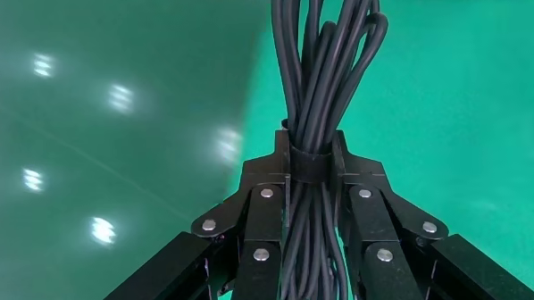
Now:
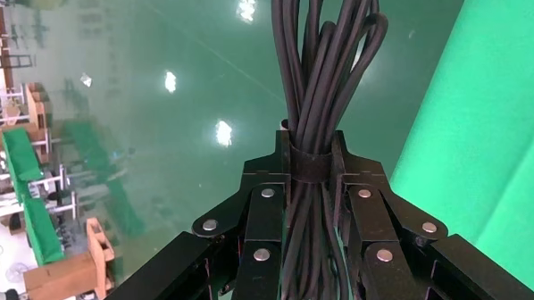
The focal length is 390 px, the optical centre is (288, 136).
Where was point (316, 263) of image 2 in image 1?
moved
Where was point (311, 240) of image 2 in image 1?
moved
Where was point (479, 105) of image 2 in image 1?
hidden
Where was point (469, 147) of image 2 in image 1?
hidden
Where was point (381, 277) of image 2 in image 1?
on the gripper
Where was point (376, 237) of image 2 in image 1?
on the gripper
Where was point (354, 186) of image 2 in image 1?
on the gripper
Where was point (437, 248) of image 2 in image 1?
on the gripper
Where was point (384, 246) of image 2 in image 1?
on the gripper
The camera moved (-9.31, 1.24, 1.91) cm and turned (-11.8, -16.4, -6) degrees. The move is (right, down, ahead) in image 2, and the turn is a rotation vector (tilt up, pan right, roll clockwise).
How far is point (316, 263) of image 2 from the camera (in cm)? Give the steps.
Match in image 1: it moved, so can't triangulate
Estimated depth ≈ 15.5 cm
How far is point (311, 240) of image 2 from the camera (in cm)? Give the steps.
Match in image 1: it moved, so can't triangulate
Estimated depth ≈ 15.6 cm
